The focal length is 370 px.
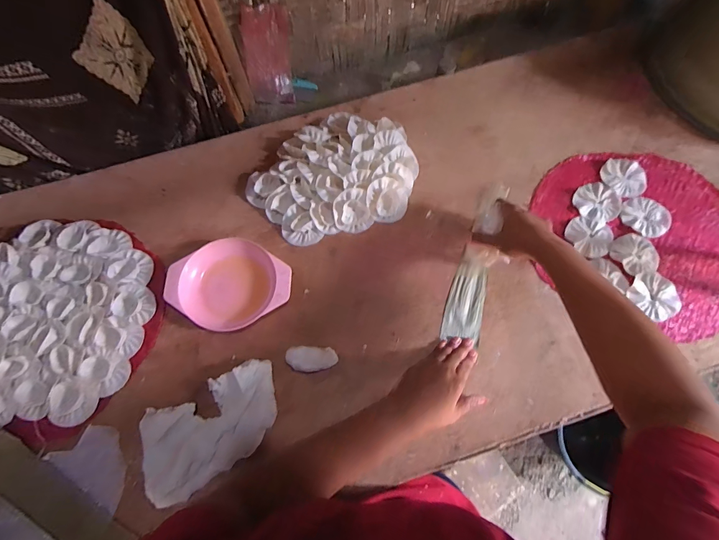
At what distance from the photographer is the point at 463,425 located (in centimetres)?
52.9

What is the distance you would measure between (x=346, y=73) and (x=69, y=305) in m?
0.719

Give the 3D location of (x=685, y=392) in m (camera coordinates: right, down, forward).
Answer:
(0.265, 0.100, 0.300)

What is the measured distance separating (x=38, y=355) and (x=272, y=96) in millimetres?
637

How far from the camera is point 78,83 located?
56.2cm

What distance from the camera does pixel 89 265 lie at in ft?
1.960

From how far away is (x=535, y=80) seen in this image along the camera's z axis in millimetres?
736

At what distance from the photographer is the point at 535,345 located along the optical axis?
564 millimetres

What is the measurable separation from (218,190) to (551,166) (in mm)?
603

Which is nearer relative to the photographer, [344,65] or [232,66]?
[232,66]

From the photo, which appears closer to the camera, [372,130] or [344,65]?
[372,130]

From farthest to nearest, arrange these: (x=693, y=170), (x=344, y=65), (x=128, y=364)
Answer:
(x=344, y=65) > (x=693, y=170) > (x=128, y=364)

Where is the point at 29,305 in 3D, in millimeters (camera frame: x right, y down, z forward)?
(-505, 55, 565)

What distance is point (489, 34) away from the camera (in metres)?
0.897

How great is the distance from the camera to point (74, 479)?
1.624 feet

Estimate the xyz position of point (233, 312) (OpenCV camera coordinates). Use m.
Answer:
(-0.194, 0.066, 0.569)

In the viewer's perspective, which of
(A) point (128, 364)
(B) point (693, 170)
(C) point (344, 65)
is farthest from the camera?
(C) point (344, 65)

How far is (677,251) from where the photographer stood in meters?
0.606

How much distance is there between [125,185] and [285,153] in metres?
0.304

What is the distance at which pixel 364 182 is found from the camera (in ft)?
2.058

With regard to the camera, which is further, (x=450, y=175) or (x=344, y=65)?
(x=344, y=65)

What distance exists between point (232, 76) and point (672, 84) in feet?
2.795

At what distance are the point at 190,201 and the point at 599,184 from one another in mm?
727
